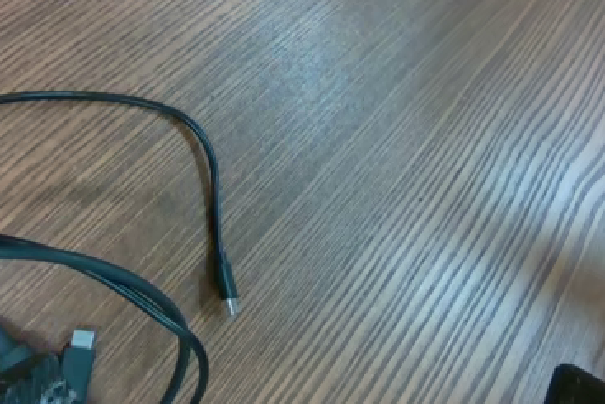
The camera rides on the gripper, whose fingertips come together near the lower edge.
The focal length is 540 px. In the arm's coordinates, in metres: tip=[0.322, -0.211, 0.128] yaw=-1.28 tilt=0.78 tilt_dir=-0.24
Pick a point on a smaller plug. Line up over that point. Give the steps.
Smaller plug: pixel (78, 353)
Where the gripper would land: (149, 337)
Offset right in the image ≈ -0.028 m
Offset up in the image ≈ -0.005 m
Image right, in the arm's axes = (cos(yaw), sin(yaw)) = (cos(-1.28), sin(-1.28)) = (0.287, -0.958)
Image up, in the arm's axes = (-sin(yaw), cos(yaw)) = (0.958, 0.287)
Move = offset right × image right + offset up × image up = -0.028 × (0.287, -0.958) + (-0.005) × (0.958, 0.287) = (-0.013, 0.025) m
Goal = tip + move = (0.322, -0.211) + (-0.013, 0.025) = (0.309, -0.186) m
Distance to move = √((-0.013)² + 0.025²) = 0.028 m
Lined up already (within 0.02 m)? 0.028 ≥ 0.02, so no
